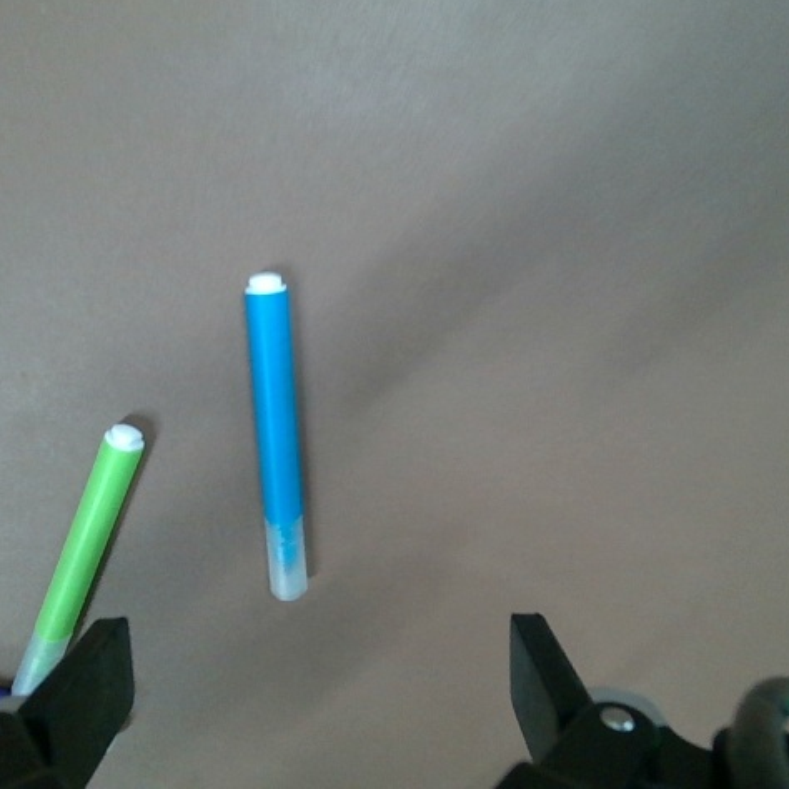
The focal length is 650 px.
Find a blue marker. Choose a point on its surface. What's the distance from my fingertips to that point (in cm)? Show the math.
Where the fingertips would meet: pixel (321, 626), depth ≈ 16.4 cm
Blue marker: pixel (265, 297), depth ≈ 22.9 cm
Forward = object depth - fingertip depth = 22.9 - 16.4 = 6.5 cm
Right of the fingertips ≈ -2.4 cm
Down from the fingertips ≈ -9.3 cm
Straight-line distance = √(forward² + right² + down²) = √(6.5² + (-2.4)² + (-9.3)²) = 11.6 cm
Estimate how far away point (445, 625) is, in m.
0.29
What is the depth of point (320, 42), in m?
0.22
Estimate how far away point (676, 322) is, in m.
0.26
